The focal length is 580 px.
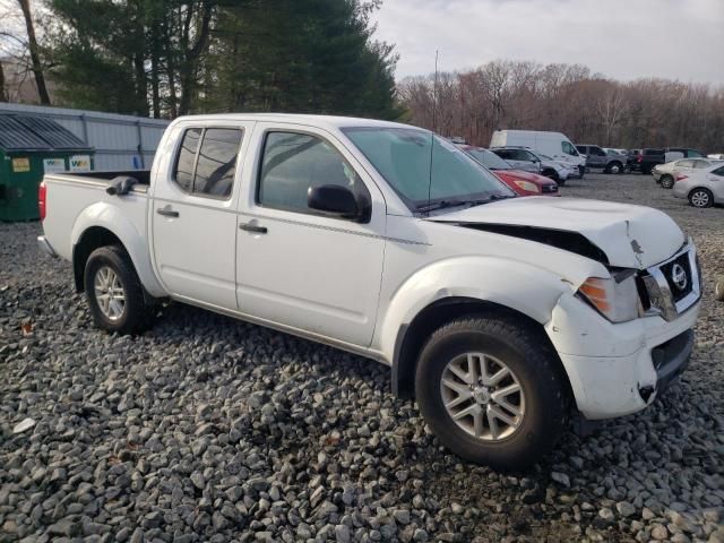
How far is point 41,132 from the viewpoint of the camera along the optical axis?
1205 cm

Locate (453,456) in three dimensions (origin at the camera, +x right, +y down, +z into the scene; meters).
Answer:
(0.52, 1.05, 3.28)

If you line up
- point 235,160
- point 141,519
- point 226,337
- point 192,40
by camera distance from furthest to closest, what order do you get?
1. point 192,40
2. point 226,337
3. point 235,160
4. point 141,519

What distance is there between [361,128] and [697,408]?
2909 mm

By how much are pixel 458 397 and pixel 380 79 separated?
3018cm

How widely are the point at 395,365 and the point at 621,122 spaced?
8196 cm

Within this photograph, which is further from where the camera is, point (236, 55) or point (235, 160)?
point (236, 55)

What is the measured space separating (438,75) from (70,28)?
18.7 metres

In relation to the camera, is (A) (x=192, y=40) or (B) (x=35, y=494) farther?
(A) (x=192, y=40)

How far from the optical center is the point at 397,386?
336cm

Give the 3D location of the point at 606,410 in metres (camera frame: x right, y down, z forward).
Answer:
(1.19, 0.67, 2.80)

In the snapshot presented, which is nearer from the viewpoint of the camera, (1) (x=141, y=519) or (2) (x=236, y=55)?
(1) (x=141, y=519)

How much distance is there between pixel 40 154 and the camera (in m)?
11.2

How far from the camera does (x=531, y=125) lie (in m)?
71.2

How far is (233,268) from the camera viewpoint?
4.10 meters

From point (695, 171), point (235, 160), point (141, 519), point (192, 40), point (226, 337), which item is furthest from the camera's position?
point (192, 40)

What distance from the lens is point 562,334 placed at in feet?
9.13

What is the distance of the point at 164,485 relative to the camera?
296cm

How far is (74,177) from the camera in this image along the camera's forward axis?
5.32m

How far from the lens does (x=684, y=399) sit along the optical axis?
12.8 ft

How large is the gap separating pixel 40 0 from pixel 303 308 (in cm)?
2055

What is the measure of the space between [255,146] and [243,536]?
2541 mm

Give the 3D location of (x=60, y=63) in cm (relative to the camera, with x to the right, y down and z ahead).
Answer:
(-1010, -695, 1938)
